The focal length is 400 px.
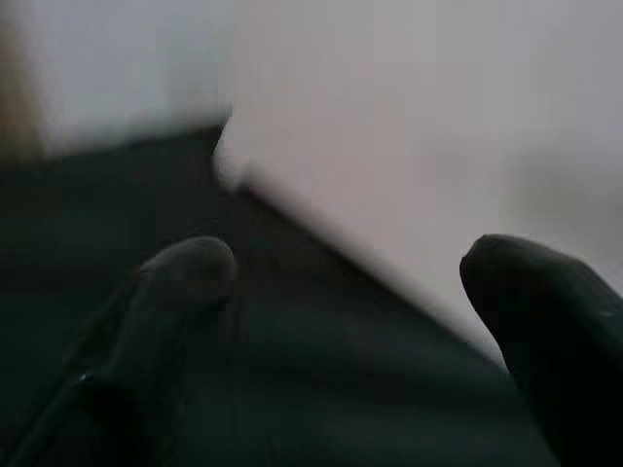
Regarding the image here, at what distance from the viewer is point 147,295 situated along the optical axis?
0.218 ft

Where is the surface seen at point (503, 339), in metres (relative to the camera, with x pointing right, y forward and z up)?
(0.041, 0.084, -0.023)

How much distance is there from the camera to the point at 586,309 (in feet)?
0.204

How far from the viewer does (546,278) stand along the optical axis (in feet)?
0.229

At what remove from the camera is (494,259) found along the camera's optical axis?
8.7cm

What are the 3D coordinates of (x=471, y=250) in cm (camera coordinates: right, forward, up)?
(4.0, 10.0, -0.5)

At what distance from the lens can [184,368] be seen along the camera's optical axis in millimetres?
73

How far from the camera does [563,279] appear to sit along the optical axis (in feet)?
0.221

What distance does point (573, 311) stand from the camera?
6.3cm

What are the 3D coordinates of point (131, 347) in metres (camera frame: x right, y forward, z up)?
(-0.027, 0.059, -0.017)

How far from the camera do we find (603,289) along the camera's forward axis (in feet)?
0.214

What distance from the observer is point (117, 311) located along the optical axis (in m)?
0.063
